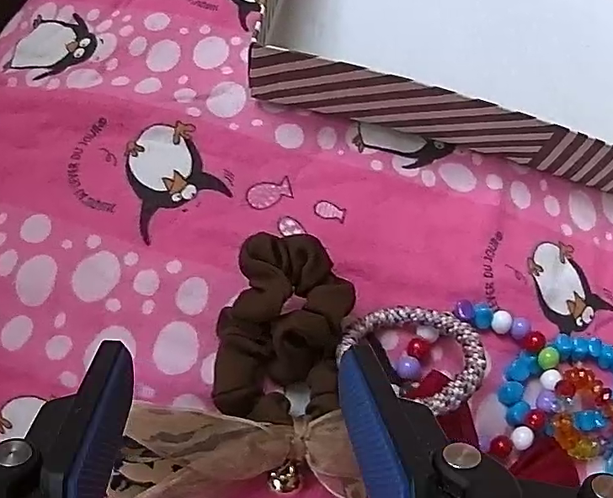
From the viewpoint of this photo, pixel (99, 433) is 8.3 centimetres away.
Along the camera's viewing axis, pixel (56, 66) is 23.8 centimetres out.
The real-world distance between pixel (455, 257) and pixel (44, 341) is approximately 17.6 centimetres.
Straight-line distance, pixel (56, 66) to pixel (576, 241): 28.3 centimetres.
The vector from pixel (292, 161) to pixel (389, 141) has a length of 5.0 centimetres.
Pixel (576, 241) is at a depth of 23.9 centimetres.
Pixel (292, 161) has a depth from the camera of 23.6 centimetres.
